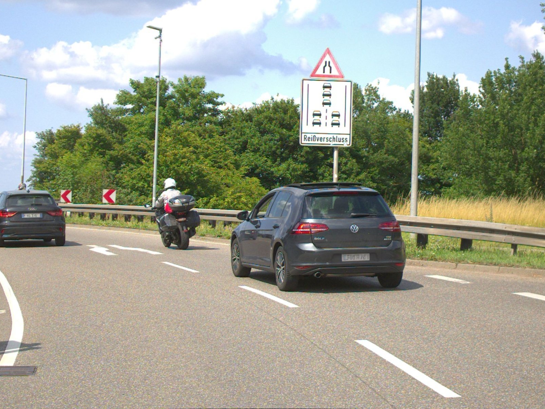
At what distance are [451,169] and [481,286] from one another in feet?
188

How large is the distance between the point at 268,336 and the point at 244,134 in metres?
60.3

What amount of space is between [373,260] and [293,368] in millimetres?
5659

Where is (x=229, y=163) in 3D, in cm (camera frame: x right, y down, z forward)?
(-255, -237, 6840)

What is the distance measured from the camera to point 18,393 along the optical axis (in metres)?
8.43

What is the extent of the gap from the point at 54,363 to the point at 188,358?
3.84 feet

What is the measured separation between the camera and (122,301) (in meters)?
15.0

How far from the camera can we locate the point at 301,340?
446 inches

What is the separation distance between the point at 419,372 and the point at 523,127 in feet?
207

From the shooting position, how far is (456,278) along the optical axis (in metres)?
18.1

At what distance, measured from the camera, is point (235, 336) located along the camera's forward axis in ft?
38.2

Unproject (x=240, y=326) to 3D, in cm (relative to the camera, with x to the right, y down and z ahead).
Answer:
(-35, 130, 1255)

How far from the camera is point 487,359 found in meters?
10.2

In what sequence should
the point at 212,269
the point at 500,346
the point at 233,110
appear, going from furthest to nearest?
1. the point at 233,110
2. the point at 212,269
3. the point at 500,346

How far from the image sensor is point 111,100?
233 ft

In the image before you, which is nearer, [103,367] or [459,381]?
[459,381]

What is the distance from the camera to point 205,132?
68396 mm

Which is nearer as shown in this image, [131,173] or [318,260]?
[318,260]

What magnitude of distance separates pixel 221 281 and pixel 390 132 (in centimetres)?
6068

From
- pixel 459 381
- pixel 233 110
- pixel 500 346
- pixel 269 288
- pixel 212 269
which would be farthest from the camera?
pixel 233 110

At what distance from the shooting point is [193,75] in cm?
7382

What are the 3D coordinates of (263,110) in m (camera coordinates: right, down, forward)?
(-0.58, -5.83, 72.96)

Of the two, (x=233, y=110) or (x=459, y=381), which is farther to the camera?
(x=233, y=110)
